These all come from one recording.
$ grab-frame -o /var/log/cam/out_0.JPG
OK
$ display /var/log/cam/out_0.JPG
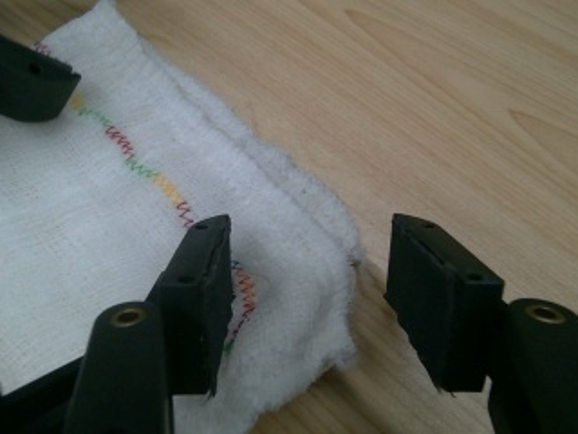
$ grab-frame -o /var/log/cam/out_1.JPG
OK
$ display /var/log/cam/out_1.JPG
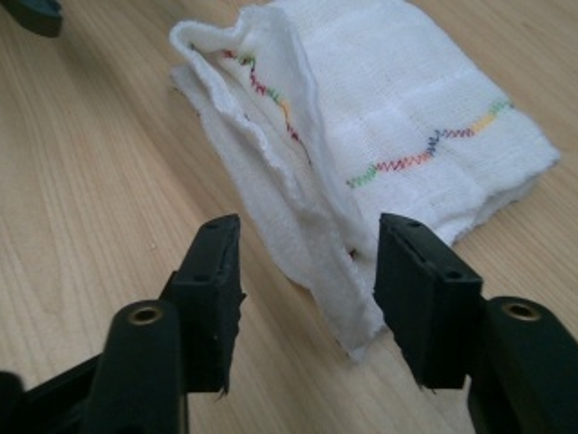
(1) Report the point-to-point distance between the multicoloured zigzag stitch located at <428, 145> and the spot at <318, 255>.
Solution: approx. 0.073m
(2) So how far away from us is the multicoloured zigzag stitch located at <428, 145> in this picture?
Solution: approx. 0.156m
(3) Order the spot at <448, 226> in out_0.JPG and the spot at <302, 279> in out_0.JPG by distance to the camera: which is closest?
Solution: the spot at <302, 279> in out_0.JPG
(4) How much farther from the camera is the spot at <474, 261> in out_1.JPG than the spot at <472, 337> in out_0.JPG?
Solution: 0.094m
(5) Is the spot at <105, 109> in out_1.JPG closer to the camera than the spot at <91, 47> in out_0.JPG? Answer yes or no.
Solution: no
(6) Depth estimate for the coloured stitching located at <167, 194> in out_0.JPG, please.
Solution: approx. 0.101m
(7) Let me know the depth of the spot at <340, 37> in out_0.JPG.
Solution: approx. 0.157m
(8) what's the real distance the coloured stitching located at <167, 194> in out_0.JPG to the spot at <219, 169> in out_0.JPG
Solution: approx. 0.016m
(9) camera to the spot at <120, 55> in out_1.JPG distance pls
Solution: approx. 0.198m
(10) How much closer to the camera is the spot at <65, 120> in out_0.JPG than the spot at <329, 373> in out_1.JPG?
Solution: 0.021m
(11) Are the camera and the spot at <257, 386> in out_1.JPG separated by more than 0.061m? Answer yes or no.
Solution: yes
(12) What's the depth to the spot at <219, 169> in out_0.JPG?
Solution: approx. 0.107m
